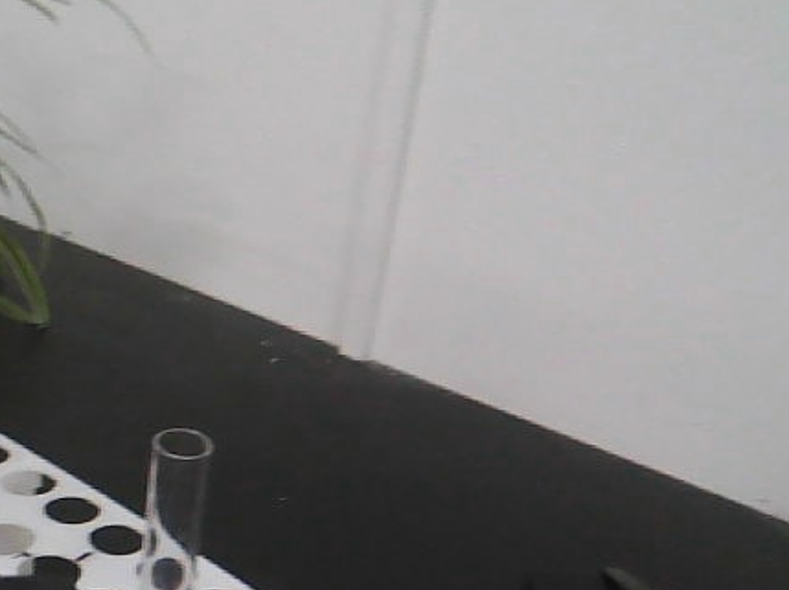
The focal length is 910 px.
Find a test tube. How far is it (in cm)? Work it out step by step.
Location: (181, 451)
Edges: (144, 548), (196, 553)
Span in the image = √((196 - 144)² + (553 - 548)²) = 52 px
Physical span ≈ 1.6 cm
Distance = focal length × physical span / span in the image = 910 × 1.6 / 52 = 28.0 cm
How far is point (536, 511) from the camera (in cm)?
64.6
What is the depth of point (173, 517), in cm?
28.2
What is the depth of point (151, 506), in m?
0.28
